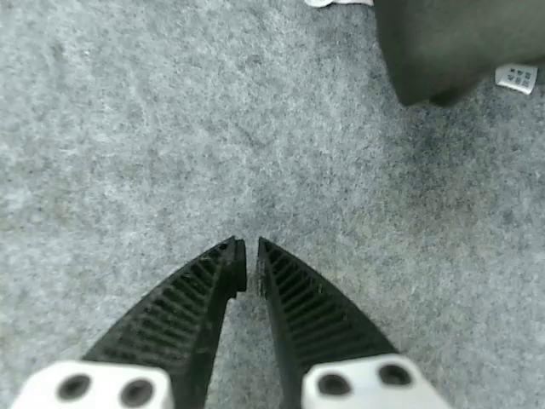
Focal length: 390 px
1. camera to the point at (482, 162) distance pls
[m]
0.150 m.
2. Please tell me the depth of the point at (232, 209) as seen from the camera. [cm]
13.6 cm.
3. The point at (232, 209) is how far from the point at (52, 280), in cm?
6.3 cm.
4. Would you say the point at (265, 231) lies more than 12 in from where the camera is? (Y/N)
N.
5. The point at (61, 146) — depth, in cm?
12.9 cm.
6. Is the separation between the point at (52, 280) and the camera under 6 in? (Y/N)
Y.
